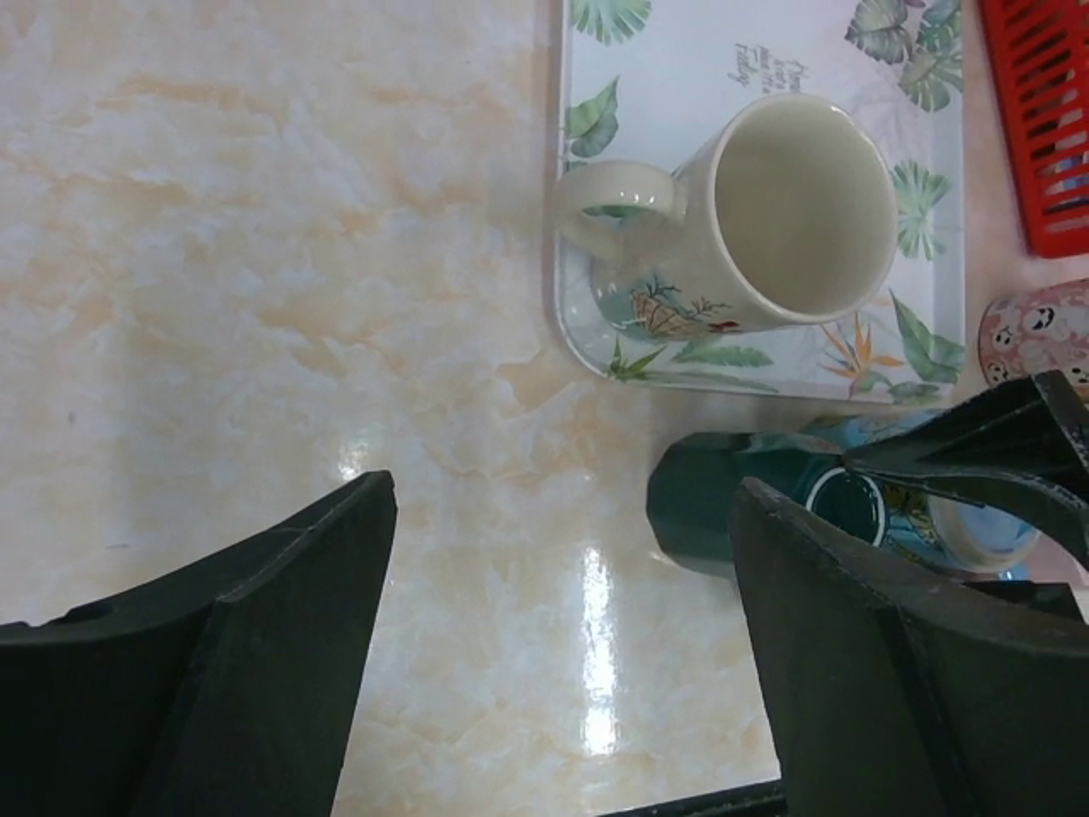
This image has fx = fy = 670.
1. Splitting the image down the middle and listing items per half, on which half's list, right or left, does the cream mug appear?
Right.
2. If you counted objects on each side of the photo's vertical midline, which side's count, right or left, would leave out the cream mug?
Left.
